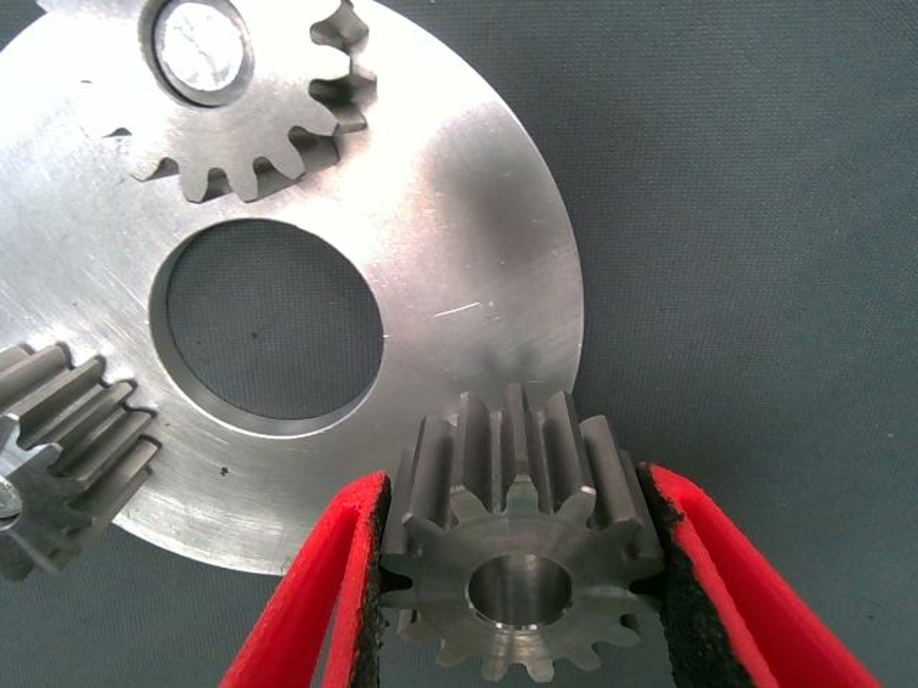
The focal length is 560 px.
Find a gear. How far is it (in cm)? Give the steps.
Location: (75, 452)
Edges: (78, 367), (78, 553)
Apparent size = 553 - 367 = 186 px
Actual size ≈ 3.7 cm
Depth = focal length * actual size / apparent size = 560 * 3.7 / 186 = 11.1 cm
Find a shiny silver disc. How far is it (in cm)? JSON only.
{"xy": [441, 204], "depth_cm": 11.0}
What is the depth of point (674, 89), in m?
0.109
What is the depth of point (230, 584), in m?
0.155
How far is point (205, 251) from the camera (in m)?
0.121
